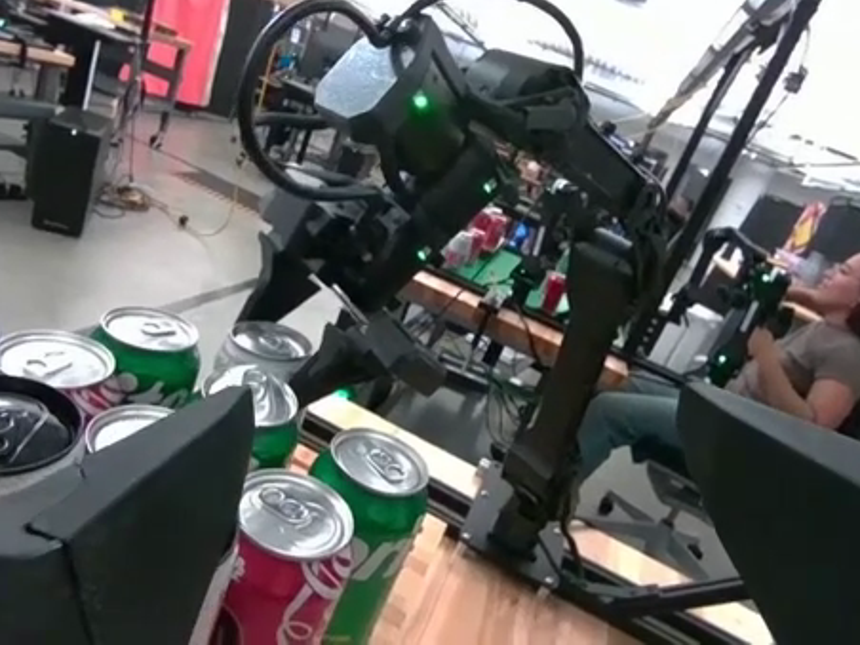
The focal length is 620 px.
**Identify whether the green aluminium drink can at x=370, y=465 is left or right of the gripper in the image.**
left

**If I want the jaws centered on the green aluminium drink can at x=370, y=465 vertically in the wrist view, how far up or down do I go (centimetres)? Just the number. Count up as positive.**
-12.7

**Would the green aluminium drink can at x=370, y=465 remain out ahead of the end effector after it moves 7.4 cm forward?**
Yes

